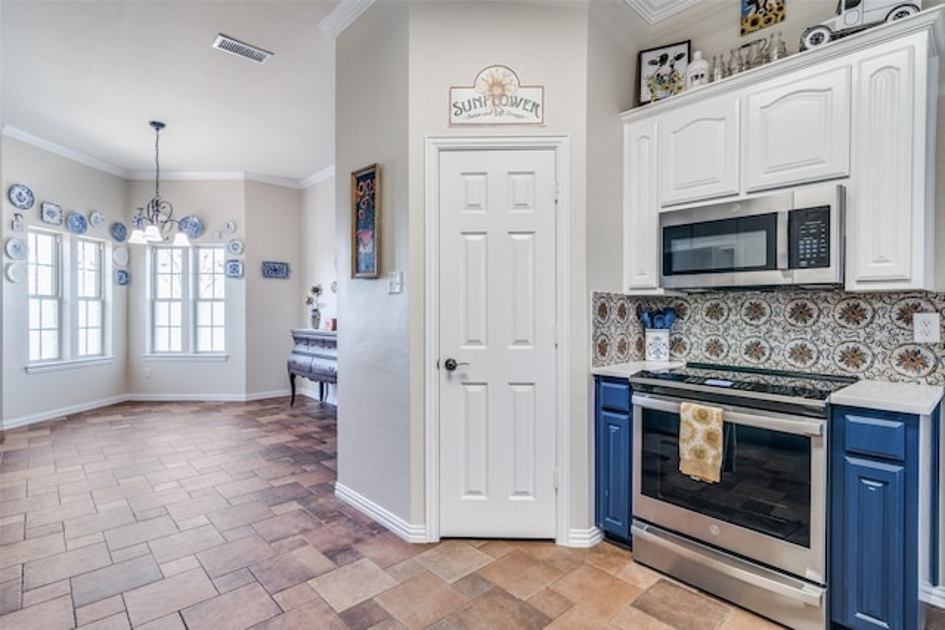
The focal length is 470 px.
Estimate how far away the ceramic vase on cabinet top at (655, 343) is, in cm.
284.5
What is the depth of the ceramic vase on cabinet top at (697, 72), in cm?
253.3
